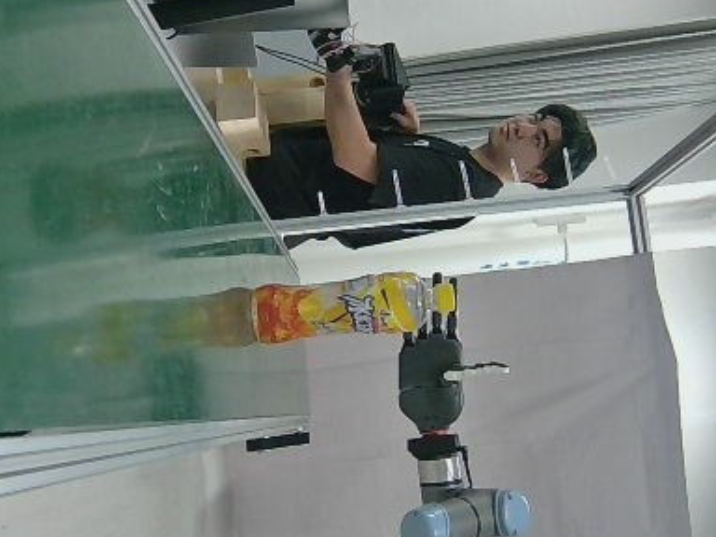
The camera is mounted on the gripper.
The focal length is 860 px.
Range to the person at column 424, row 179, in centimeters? about 216.7 centimeters
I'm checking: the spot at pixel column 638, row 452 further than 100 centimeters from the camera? yep
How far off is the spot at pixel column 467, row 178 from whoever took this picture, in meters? about 2.192 meters
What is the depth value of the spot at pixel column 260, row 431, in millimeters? about 912 millimeters
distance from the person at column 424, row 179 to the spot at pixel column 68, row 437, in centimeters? about 187.6 centimeters
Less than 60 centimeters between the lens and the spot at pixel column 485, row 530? nope
